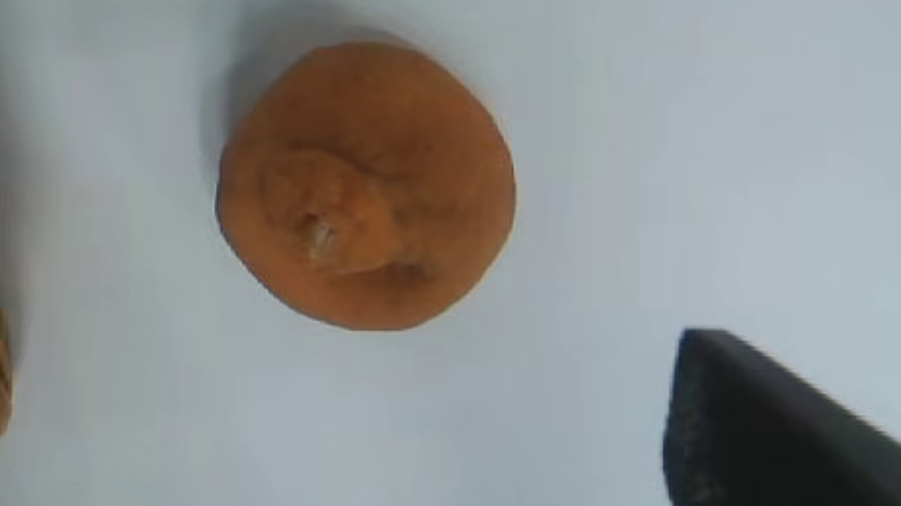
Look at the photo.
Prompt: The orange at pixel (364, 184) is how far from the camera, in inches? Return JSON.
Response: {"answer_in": 10.1}

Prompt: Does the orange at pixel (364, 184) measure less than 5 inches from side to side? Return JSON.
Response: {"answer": true}

